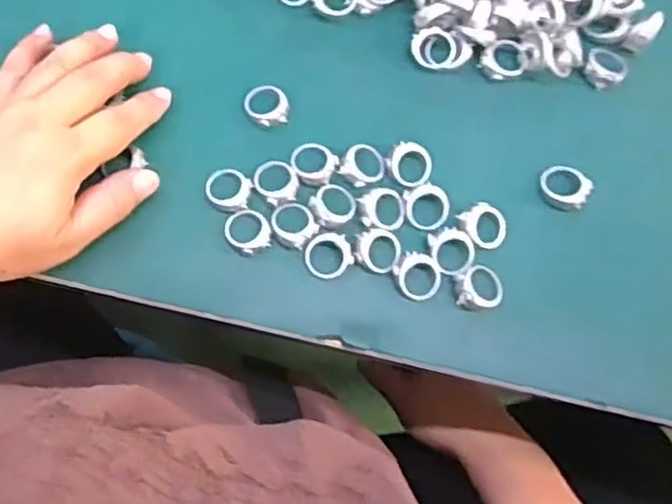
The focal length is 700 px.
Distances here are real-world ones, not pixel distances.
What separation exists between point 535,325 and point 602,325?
1.29 inches

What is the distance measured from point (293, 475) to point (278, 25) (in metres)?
0.237

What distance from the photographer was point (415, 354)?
36.5 centimetres

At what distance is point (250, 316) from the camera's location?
34.9 cm

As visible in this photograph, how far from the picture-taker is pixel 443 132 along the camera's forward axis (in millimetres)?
388

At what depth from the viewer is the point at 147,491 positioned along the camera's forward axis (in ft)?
0.709

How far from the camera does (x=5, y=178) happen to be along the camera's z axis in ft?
0.931

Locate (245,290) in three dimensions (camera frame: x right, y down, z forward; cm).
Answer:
(-4.7, 1.9, 34.9)

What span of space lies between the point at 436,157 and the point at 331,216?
0.219 ft

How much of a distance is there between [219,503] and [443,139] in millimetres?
233

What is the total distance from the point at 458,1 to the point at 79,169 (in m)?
0.217

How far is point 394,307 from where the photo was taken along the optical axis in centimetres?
36.3

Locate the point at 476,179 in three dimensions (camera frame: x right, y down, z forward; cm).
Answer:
(6.8, -3.9, 38.6)

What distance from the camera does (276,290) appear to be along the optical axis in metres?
0.352

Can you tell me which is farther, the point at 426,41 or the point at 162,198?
the point at 426,41

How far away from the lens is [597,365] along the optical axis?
38.4cm

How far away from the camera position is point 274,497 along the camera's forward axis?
24.5 cm

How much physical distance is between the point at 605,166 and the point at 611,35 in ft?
0.238

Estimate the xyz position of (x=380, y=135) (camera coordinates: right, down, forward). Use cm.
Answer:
(2.0, -6.2, 37.7)
